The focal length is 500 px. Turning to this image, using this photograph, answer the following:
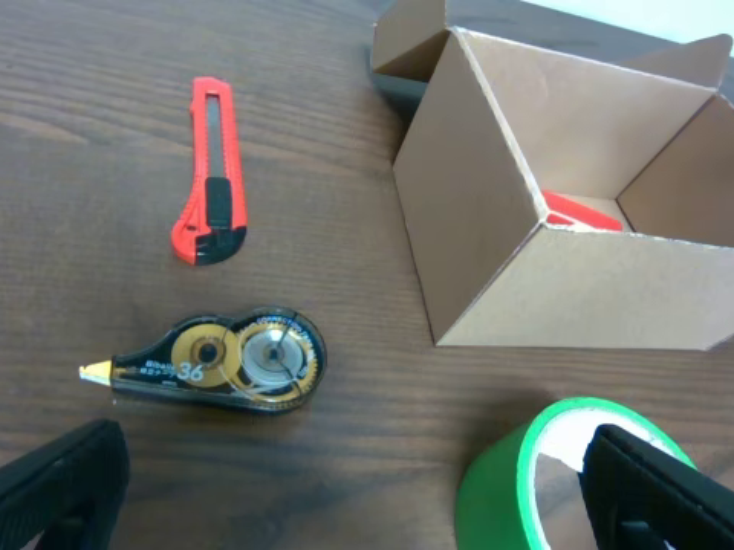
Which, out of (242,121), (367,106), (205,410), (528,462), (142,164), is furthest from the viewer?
(367,106)

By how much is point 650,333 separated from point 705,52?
194 mm

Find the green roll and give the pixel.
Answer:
(549, 474)

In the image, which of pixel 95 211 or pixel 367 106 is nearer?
pixel 95 211

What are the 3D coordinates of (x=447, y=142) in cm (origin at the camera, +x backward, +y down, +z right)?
(-27.0, -7.2, 4.3)

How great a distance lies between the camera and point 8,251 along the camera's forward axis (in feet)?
0.80

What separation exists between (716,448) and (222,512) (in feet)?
0.94

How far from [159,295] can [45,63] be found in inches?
8.96

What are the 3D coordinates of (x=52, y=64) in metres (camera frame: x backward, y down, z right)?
(-0.352, -0.153, -0.229)

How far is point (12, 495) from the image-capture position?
2.55 inches

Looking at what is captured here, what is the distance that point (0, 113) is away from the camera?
306mm

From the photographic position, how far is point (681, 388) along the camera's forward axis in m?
0.33

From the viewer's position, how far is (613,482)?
8.7cm

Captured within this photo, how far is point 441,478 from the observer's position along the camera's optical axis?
0.24 m

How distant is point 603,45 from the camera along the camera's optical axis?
2.113 feet

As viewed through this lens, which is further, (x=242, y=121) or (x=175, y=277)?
(x=242, y=121)

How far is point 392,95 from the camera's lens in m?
0.47

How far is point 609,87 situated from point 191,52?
1.069ft
